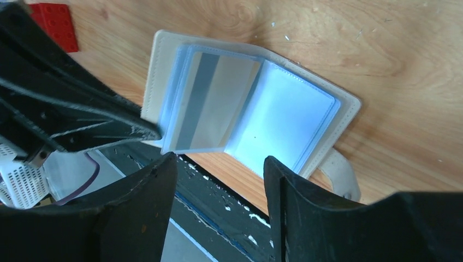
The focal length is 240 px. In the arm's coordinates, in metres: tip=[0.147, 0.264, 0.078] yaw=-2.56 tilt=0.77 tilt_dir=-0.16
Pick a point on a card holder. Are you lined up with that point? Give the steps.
Card holder: pixel (235, 103)
Where the gripper would land if it went straight down: (264, 128)
Error right in the picture ≈ -0.020 m
Error up in the picture ≈ 0.022 m
Picture right, in the arm's axes = (cos(yaw), sin(yaw)) = (cos(-2.56), sin(-2.56)) = (-0.836, -0.549)
Picture up, in the arm's axes = (-sin(yaw), cos(yaw)) = (0.549, -0.836)
Move = error right * picture right + error up * picture up = -0.020 * (-0.836, -0.549) + 0.022 * (0.549, -0.836) = (0.029, -0.007) m
Goal = tip + move = (0.147, 0.264) + (0.029, -0.007) = (0.176, 0.257) m
Distance to move = sqrt(0.029^2 + (-0.007)^2) = 0.030 m
Lined up (within 0.02 m)? 0.030 >= 0.02, so no
